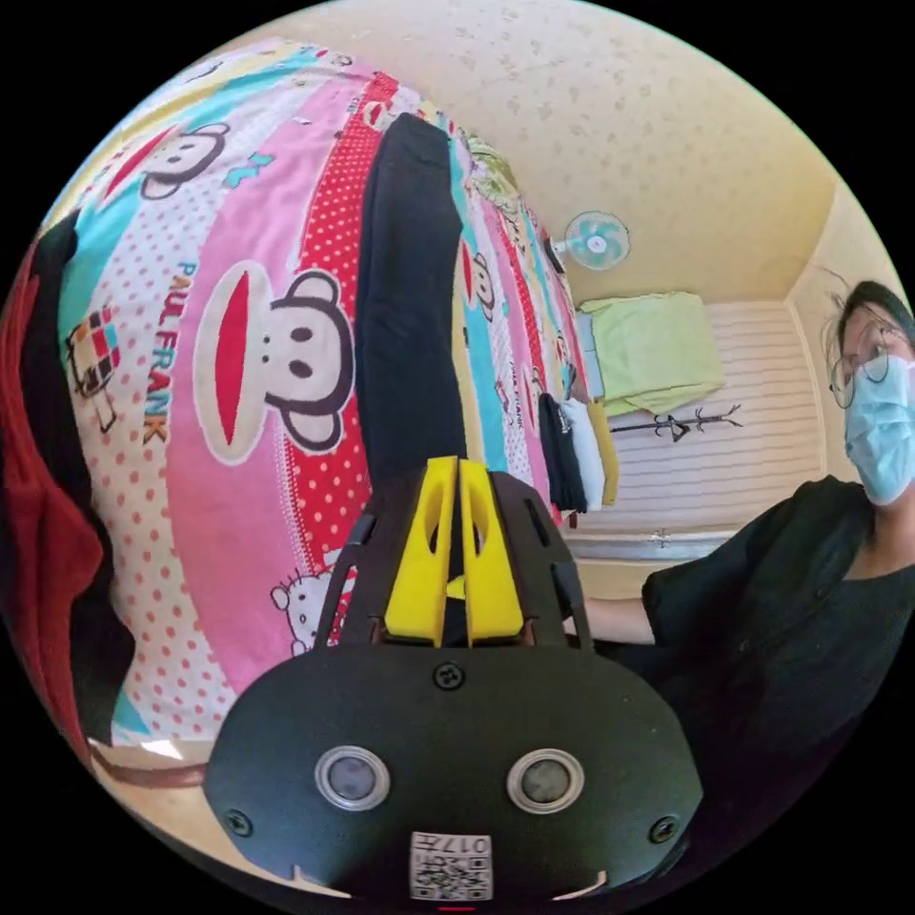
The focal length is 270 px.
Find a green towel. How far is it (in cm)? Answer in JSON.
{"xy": [656, 354], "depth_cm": 151.5}
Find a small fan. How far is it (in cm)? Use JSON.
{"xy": [599, 253], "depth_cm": 88.6}
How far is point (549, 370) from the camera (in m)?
0.709
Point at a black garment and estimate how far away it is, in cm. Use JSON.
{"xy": [563, 472], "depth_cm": 61.1}
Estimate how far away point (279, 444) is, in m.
0.177
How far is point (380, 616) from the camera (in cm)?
6.2
